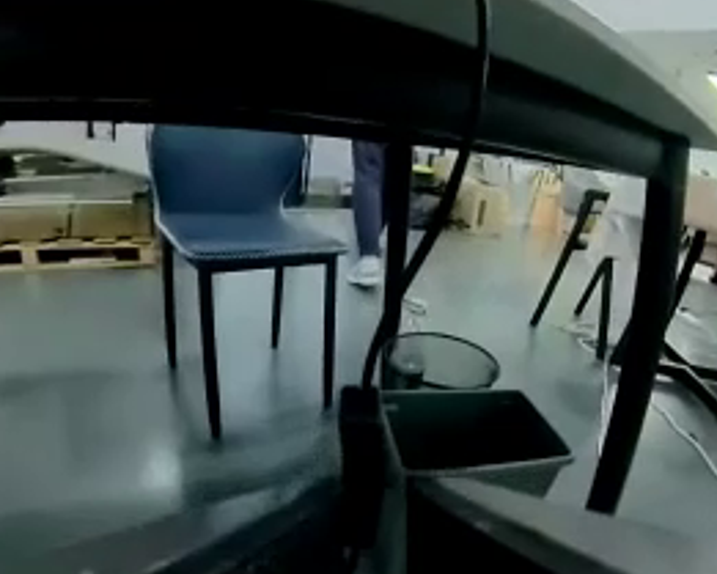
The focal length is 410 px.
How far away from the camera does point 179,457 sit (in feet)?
2.72

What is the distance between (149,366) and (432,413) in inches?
34.78

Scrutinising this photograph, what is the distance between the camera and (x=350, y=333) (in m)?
1.53

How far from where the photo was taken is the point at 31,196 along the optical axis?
5.613ft

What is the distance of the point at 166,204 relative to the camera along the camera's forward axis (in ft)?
3.41

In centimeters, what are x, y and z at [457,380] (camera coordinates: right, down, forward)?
(22.1, 21.0, 90.6)

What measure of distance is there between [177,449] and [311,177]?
338.9 cm

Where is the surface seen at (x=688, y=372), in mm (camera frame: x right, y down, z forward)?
(1248, 329, 1326)

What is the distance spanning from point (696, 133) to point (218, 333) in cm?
138.2

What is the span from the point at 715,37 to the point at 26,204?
5.50 m

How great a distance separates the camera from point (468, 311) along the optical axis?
6.247ft

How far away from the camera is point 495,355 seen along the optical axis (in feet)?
4.92

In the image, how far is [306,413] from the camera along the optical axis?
1.04m

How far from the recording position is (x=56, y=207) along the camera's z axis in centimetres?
175.5

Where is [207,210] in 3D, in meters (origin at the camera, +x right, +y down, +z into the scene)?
(-0.420, -0.213, 1.107)

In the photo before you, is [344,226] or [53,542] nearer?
[53,542]

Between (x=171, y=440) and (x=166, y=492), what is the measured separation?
0.16 m

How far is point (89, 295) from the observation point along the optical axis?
1568 mm

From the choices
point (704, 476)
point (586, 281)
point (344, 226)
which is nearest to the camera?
point (704, 476)

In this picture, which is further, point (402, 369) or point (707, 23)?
point (707, 23)

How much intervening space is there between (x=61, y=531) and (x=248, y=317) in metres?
1.02

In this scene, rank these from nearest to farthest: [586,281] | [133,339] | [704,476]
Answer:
1. [704,476]
2. [133,339]
3. [586,281]

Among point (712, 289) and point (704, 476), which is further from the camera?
point (712, 289)
